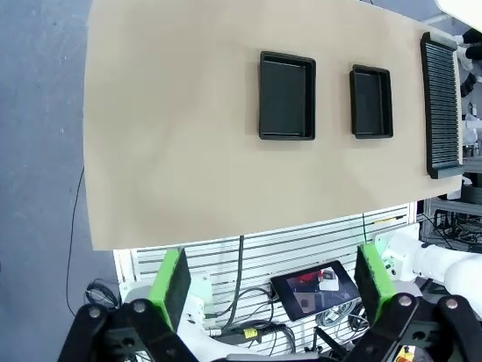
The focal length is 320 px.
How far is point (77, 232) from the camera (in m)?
1.236
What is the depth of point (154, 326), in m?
0.089
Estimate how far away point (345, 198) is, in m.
0.801
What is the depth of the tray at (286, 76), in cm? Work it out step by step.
Physical size ≈ 18.8 cm
Edges: (286, 139), (287, 54)
Size in pixels = √((287 - 286)² + (139 - 54)²) = 85 px
Depth = focal length · physical size / size in pixels = 320 · 18.8 / 85 = 70.8 cm
